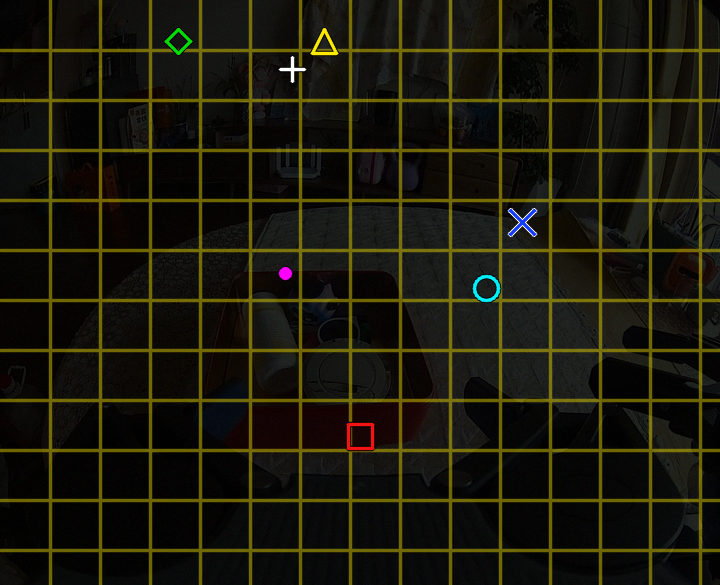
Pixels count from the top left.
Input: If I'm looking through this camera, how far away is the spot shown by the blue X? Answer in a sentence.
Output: The distance between the lens and the spot shown by the blue X is 72.8 cm.
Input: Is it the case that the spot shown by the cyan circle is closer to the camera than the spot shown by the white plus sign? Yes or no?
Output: yes
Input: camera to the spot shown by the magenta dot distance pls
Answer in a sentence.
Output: The depth at the spot shown by the magenta dot is 37.1 cm.
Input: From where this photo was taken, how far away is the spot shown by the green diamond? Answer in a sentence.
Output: The photo places the spot shown by the green diamond at a depth of 149.4 cm.
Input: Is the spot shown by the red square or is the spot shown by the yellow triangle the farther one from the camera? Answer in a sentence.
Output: Of the spot shown by the red square and the spot shown by the yellow triangle, the one sitting further away is the spot shown by the yellow triangle.
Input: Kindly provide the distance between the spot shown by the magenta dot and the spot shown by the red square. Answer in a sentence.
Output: As the crow flies, the spot shown by the magenta dot to the spot shown by the red square is 19.6 cm.
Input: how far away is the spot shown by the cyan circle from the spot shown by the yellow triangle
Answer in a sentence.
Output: The estimated distance from the spot shown by the cyan circle to the spot shown by the yellow triangle is 169.2 cm.
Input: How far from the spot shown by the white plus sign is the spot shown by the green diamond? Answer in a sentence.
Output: The distance from the spot shown by the green diamond to the spot shown by the white plus sign is 90.4 cm.
